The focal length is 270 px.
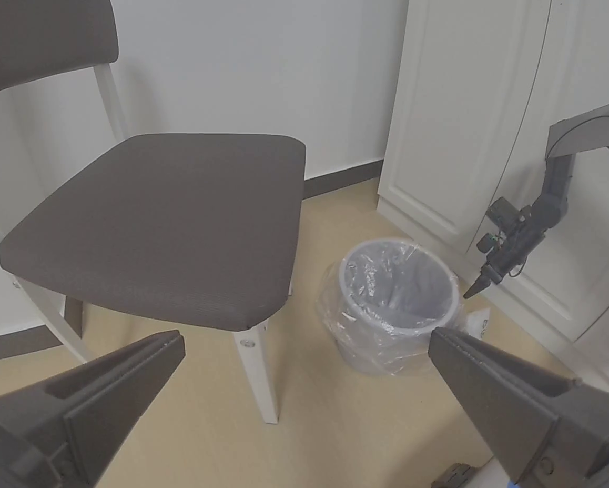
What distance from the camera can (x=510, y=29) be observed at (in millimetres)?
389

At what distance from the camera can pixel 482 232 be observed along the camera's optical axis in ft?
2.231

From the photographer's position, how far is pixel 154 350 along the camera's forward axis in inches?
3.13

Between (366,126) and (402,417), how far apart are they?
1.012 m

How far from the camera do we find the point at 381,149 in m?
1.181

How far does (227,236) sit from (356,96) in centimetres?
90.8

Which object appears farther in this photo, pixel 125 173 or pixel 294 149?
pixel 294 149

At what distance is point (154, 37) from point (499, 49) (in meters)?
0.835

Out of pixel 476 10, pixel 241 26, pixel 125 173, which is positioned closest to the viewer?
pixel 125 173

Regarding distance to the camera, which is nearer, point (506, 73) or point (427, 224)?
point (506, 73)

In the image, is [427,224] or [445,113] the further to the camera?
[427,224]

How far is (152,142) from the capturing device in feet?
1.441

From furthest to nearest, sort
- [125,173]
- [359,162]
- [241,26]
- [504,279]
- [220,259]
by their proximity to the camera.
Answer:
[359,162] → [504,279] → [241,26] → [125,173] → [220,259]

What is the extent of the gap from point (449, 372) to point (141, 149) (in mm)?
517

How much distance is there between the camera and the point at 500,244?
50.0 centimetres

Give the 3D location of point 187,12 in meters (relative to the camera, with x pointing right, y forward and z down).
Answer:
(-0.297, 0.490, -0.561)

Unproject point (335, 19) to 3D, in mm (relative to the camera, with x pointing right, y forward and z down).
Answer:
(102, 687, -712)

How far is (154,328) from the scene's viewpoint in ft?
2.119

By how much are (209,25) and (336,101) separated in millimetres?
517

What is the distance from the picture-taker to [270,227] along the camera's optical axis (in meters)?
0.275

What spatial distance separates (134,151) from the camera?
407 mm

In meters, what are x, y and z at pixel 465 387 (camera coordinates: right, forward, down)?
(0.047, 0.071, 0.044)

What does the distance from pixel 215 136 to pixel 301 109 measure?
19.31 inches
